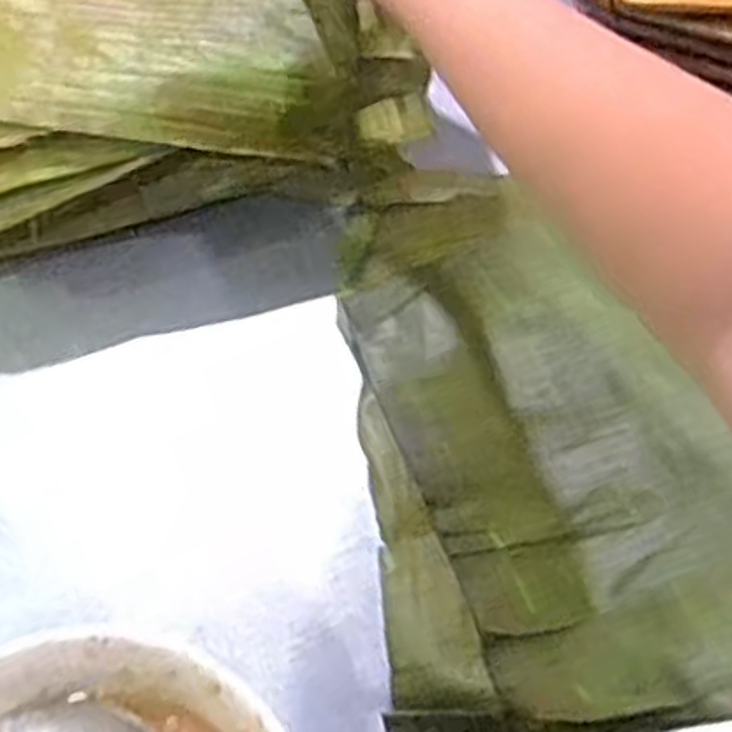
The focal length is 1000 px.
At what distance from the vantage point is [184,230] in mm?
609

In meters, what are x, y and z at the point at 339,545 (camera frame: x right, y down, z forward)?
(-0.013, 0.092, 0.541)

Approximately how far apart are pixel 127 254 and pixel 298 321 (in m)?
0.11

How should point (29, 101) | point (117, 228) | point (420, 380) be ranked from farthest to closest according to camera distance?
point (117, 228) > point (420, 380) > point (29, 101)

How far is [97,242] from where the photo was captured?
1.991 ft

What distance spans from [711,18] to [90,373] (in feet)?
1.46

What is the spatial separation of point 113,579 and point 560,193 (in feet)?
1.03

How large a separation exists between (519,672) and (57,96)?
36.3cm

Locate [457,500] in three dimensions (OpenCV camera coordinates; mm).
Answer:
(47, 67, 522)

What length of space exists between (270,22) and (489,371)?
0.23m

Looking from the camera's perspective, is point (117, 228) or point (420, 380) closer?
point (420, 380)

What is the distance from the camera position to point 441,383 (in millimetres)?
546

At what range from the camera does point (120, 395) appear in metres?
0.59

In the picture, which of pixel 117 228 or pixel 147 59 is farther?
pixel 117 228

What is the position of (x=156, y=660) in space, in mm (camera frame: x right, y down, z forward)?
(-78, 108, 396)

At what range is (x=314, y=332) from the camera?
595 millimetres

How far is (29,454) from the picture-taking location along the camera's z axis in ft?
1.86

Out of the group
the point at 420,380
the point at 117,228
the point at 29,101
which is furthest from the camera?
the point at 117,228

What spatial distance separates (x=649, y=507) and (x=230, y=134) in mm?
296

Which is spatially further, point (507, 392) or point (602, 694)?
point (507, 392)

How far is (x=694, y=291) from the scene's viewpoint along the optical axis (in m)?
0.34

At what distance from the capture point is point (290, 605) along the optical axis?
53.3 centimetres

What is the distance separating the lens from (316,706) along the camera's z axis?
1.694 feet
